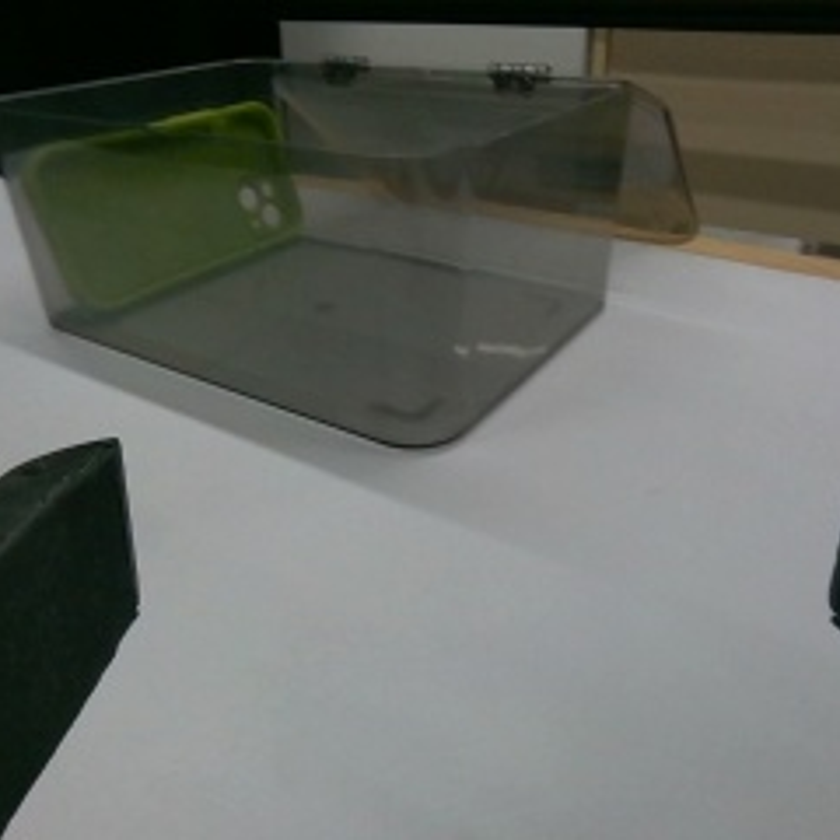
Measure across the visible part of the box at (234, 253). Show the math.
True size ≈ 24.8 cm
Edge pixels: (29, 253), (607, 253)
Apparent size = 607 - 29 = 578 px
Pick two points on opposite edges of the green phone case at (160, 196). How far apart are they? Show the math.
True size ≈ 5.3 cm
Edge pixels: (143, 128), (183, 280)
Apparent size = √((183 - 143)² + (280 - 128)²) = 157 px
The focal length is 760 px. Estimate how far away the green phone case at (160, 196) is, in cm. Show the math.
Distance = focal length × true size / apparent size = 760 × 5.3 / 157 = 25.7 cm
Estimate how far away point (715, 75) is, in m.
1.302
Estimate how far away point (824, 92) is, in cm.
122.2
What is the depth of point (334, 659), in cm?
18.2
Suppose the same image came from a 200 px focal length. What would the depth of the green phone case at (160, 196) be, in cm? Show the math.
Distance = focal length × true size / apparent size = 200 × 5.3 / 157 = 6.8 cm
